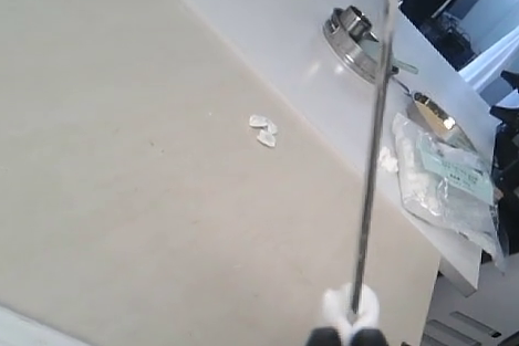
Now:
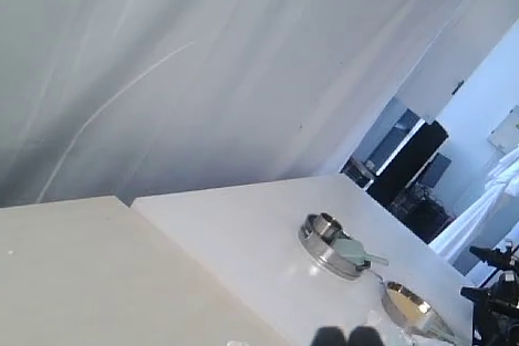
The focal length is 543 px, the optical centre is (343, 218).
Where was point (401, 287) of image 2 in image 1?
[427, 100]
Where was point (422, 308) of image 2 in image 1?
[446, 124]
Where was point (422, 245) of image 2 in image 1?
[451, 70]
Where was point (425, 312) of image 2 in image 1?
[450, 128]
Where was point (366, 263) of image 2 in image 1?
[395, 70]
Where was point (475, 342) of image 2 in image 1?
[494, 165]
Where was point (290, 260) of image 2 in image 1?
[315, 54]
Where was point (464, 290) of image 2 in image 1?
[493, 109]
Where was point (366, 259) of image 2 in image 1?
[395, 65]
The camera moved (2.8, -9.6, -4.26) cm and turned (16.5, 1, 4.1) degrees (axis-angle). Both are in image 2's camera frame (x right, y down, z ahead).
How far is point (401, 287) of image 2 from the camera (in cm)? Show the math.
In image 1: (427, 100)
Lens distortion: small
Corrected for the turn = (427, 100) rotated by (-16.5, -1, -4.1) degrees = (413, 253)
Disparity in y = 253 − 287 = -34 px
Pixels from centre = 253 − 218 = 35 px
Depth = (focal length × move down − pixels from centre × move ahead) / disparity = (543 × (-9.6) − 35 × (-4.26)) / (-34) = (-5212.8 − (-149.1)) / (-34) = -5063.7 / (-34) = 148.9 cm
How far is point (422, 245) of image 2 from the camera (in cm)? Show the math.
In image 1: (451, 70)
Lens distortion: small
Corrected for the turn = (451, 70) rotated by (-16.5, -1, -4.1) degrees = (432, 223)
Disparity in y = 223 − 245 = -22 px
Pixels from centre = 223 − 218 = 5 px
Depth = (focal length × move down − pixels from centre × move ahead) / disparity = (543 × (-9.6) − 5 × (-4.26)) / (-22) = (-5212.8 − (-21.3)) / (-22) = -5191.5 / (-22) = 236.0 cm
